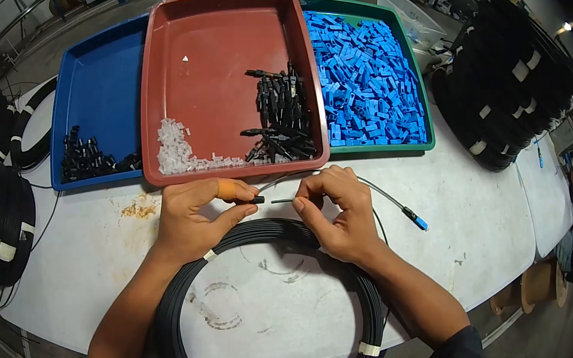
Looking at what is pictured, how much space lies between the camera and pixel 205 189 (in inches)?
8.44

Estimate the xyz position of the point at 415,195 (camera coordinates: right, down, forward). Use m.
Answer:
(0.224, 0.024, 0.364)

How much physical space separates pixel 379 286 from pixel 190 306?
0.250m

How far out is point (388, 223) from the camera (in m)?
0.340

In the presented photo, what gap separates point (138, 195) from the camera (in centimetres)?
31.6

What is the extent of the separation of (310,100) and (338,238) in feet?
0.707

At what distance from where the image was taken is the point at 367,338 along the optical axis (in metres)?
0.239

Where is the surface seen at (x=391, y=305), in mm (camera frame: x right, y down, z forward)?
(151, 169, 269)

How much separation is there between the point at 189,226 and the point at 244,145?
17.6cm

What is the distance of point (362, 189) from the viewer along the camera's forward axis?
0.241 m

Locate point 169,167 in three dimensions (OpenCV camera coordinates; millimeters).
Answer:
(-172, -19, 321)

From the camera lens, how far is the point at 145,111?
290 mm

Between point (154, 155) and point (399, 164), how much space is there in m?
0.401

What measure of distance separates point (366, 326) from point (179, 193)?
280 millimetres

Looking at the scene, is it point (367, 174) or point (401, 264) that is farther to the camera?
point (367, 174)

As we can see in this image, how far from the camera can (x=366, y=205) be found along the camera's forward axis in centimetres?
23.2

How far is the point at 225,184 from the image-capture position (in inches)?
8.72

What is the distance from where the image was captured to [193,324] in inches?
9.82

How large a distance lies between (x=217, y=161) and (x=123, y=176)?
15.2 centimetres

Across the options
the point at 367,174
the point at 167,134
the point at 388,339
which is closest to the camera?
the point at 388,339

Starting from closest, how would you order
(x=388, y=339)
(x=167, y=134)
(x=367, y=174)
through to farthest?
(x=388, y=339), (x=167, y=134), (x=367, y=174)

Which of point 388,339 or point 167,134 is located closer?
point 388,339
